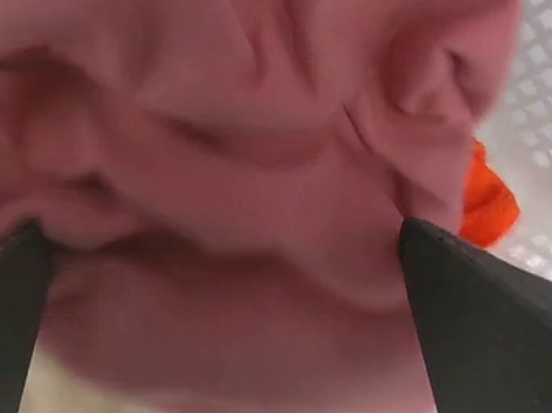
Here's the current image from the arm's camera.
(1) Could you estimate how far the point located at <198, 16> is from the camera (inches)?
Solution: roughly 4.4 in
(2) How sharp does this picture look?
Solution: soft and rather blurry
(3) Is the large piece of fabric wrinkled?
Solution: Yes, it is full of folds and creases.
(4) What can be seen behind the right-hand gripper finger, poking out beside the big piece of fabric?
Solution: a bright orange item
(5) Tell me if the point at <405, 376> is farther away than the point at <48, 61>. Reply YES or NO.
Solution: YES
